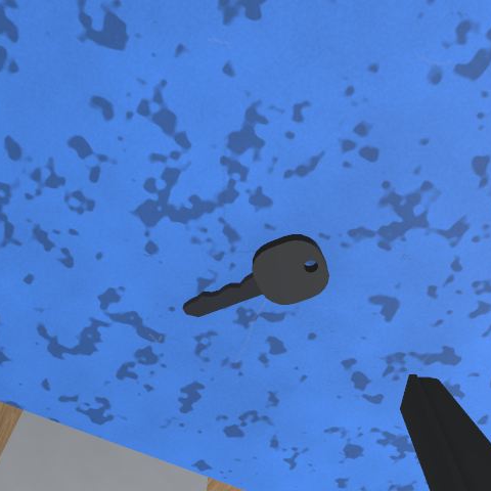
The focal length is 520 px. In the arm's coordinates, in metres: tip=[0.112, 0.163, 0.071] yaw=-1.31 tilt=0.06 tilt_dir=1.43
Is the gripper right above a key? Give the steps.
Key: pixel (271, 277)
Spot straight below the gripper: (193, 281)
Offset right in the picture: about 0.023 m
Offset up in the picture: about 0.004 m
Picture right, in the arm's axes = (cos(yaw), sin(yaw)) = (cos(-1.31), sin(-1.31)) = (0.258, -0.966)
Picture up, in the arm's axes = (-sin(yaw), cos(yaw)) = (0.966, 0.258)
Move = offset right * picture right + offset up * picture up = 0.023 * (0.258, -0.966) + 0.004 * (0.966, 0.258) = (0.010, -0.021) m
Goal = tip + move = (0.112, 0.163) + (0.010, -0.021) = (0.122, 0.142) m
Length of the move = sqrt(0.010^2 + (-0.021)^2) = 0.023 m
Lined up (within 0.02 m)? 0.023 >= 0.02, so no
